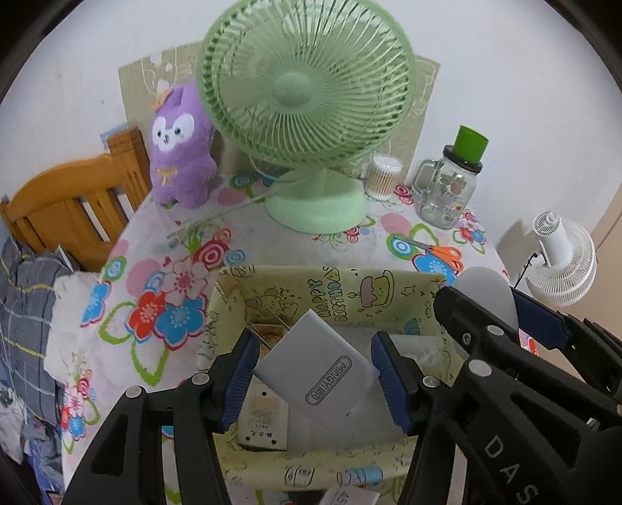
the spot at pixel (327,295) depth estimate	203 millimetres.
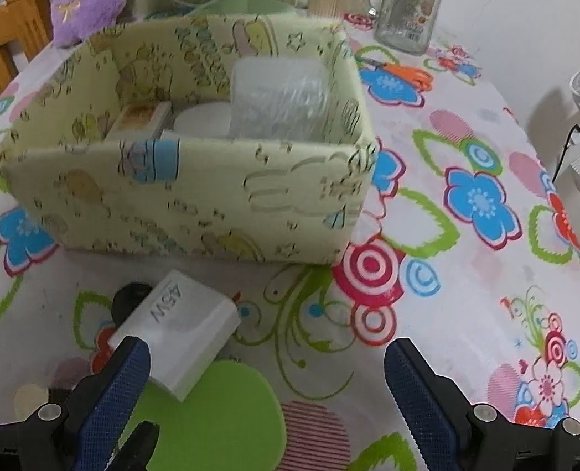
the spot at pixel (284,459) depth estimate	151 millimetres.
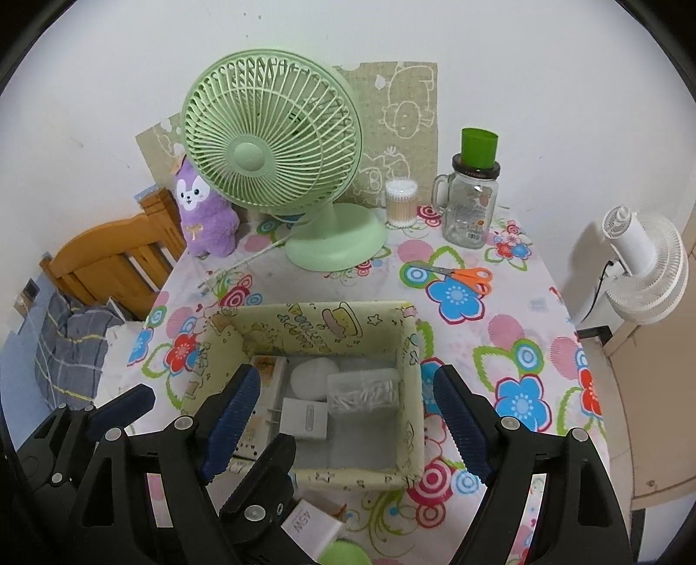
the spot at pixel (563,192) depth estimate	424 millimetres.
